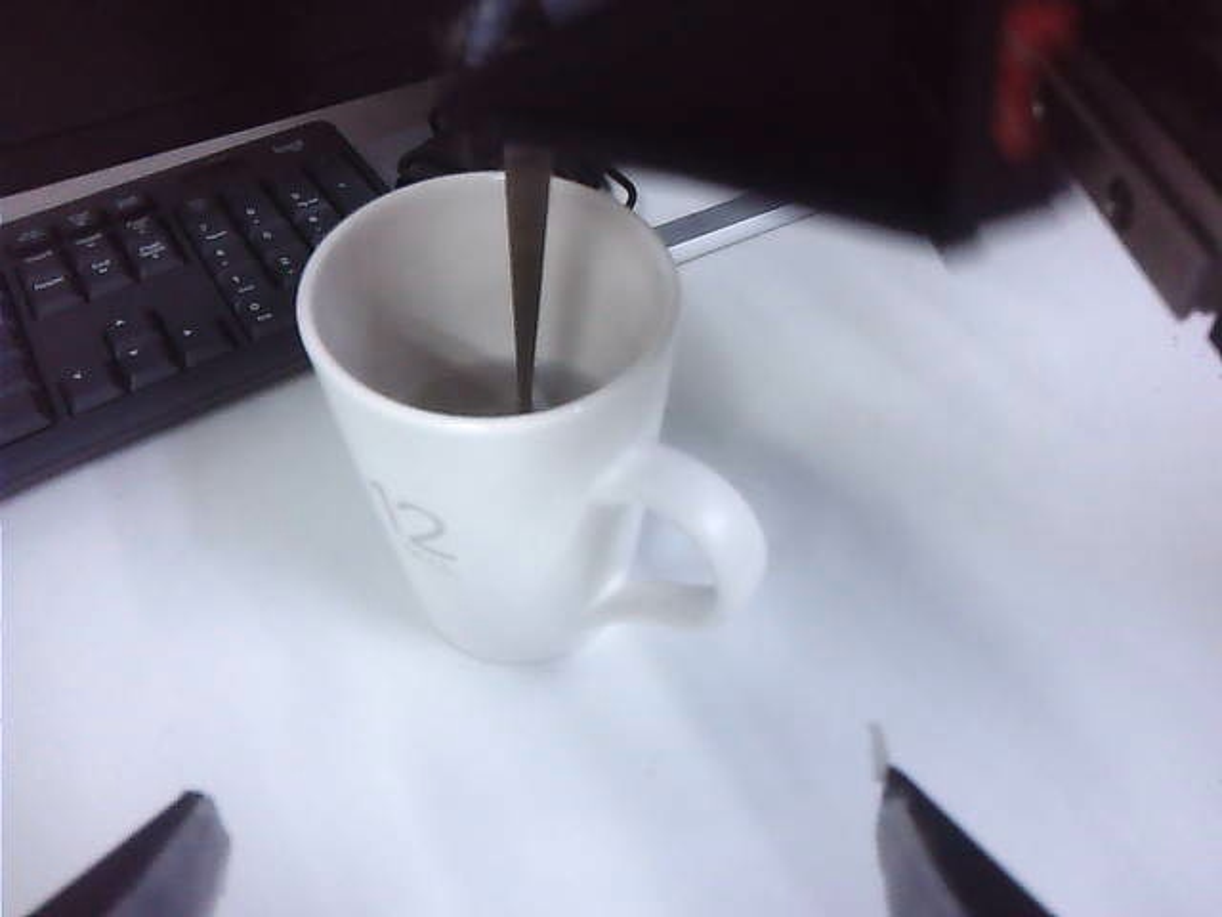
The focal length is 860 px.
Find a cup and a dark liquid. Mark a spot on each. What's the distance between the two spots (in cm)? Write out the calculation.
Cup: pixel (510, 511), depth ≈ 18.7 cm
Dark liquid: pixel (482, 390), depth ≈ 23.5 cm
Offset in the image plane ≈ 3.3 cm
Depth offset = 23.5 − 18.7 = 4.8 cm
Straight-line distance = √(offset in the image plane² + depth offset²) = √(3.3² + 4.8²) = 5.8 cm
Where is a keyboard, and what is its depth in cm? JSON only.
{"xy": [146, 291], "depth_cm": 33.2}
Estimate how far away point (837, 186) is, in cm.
12.8
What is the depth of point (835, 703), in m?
0.26
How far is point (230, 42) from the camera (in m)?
0.28
